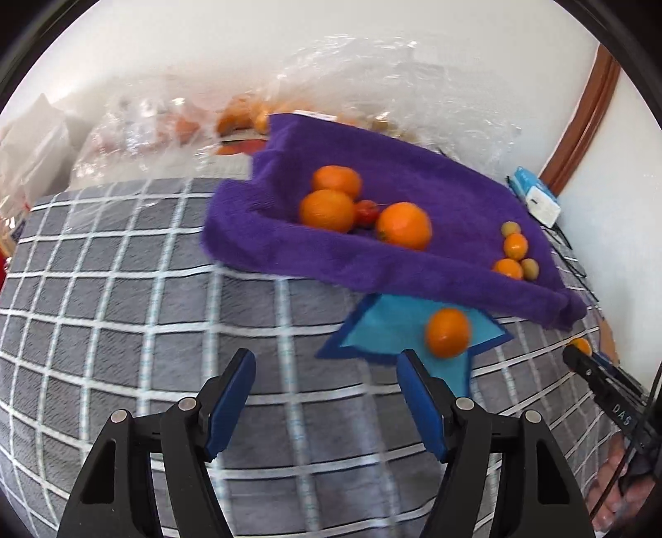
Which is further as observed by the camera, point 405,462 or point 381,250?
point 381,250

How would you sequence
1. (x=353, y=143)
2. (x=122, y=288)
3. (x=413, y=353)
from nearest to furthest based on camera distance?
(x=413, y=353)
(x=122, y=288)
(x=353, y=143)

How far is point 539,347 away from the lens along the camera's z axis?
7.13 inches

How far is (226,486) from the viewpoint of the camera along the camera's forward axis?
8.7 centimetres

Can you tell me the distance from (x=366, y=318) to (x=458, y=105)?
1.261 ft

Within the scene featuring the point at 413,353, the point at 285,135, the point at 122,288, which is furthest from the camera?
the point at 285,135

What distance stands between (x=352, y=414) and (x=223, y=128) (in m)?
0.342

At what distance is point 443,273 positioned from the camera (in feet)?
0.519

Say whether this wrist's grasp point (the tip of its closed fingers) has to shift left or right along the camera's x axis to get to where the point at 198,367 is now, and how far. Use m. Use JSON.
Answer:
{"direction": "left", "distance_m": 0.066}

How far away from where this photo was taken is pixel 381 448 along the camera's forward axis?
0.112m

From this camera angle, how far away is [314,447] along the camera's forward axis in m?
0.108

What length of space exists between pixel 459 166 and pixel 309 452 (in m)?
0.360

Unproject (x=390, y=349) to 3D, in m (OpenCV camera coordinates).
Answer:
(0.039, 0.038, 0.151)

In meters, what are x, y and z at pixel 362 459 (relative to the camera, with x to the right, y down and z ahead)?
(0.018, 0.087, 0.107)

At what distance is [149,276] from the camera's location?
0.139 meters

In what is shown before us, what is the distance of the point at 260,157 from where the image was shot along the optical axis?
0.590ft

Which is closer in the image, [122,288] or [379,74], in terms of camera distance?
[122,288]

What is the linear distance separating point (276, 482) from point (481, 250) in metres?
0.267

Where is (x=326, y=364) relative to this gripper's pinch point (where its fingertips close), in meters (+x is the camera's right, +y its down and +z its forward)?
(0.000, 0.008, 0.006)

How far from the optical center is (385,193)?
0.796 feet

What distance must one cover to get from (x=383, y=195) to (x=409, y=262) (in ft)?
0.380

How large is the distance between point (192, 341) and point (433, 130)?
0.403 metres

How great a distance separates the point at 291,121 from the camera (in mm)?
238

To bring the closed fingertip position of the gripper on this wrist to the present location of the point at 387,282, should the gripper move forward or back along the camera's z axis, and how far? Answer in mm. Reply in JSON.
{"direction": "forward", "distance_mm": 33}

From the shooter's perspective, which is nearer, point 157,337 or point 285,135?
point 157,337

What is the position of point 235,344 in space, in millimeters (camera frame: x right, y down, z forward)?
(-50, 31, 130)

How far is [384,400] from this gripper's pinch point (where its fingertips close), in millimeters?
43
